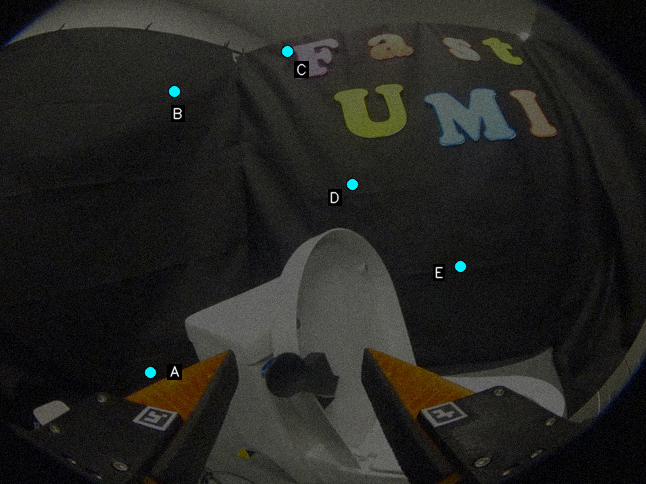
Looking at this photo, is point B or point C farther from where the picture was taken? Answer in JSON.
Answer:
{"value": "point C"}
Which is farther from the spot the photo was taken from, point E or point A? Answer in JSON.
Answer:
{"value": "point E"}
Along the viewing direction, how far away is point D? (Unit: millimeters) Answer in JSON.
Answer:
{"value_mm": 1074}
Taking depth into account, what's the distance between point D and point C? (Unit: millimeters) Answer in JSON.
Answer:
{"value_mm": 1118}
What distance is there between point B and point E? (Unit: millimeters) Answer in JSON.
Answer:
{"value_mm": 1498}
